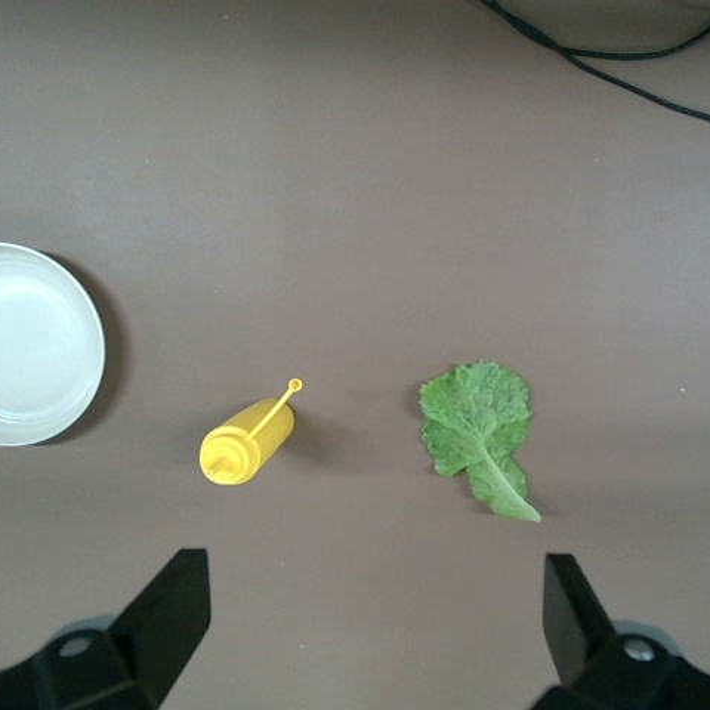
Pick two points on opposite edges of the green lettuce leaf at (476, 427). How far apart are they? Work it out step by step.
Actual span ≈ 13.9 cm
Edges: (471, 363), (482, 501)
Apparent span = √((482 - 471)² + (501 - 363)²) = 138 px
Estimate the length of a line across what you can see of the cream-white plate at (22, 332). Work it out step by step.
Actual span ≈ 19.5 cm
Edges: (23, 247), (23, 444)
Apparent span = 444 - 247 = 197 px
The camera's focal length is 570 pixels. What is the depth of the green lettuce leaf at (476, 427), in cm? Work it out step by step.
Depth = focal length · actual span / apparent span = 570 · 13.9 / 138 = 57.4 cm
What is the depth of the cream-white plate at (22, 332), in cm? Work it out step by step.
Depth = focal length · actual span / apparent span = 570 · 19.5 / 197 = 56.4 cm
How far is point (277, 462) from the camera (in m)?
0.593
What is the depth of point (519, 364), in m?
0.586
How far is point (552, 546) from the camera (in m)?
0.608
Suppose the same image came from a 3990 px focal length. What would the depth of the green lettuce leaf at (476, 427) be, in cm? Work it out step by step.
Depth = focal length · actual span / apparent span = 3990 · 13.9 / 138 = 401.9 cm
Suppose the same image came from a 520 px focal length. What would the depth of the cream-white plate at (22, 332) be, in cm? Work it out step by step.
Depth = focal length · actual span / apparent span = 520 · 19.5 / 197 = 51.5 cm
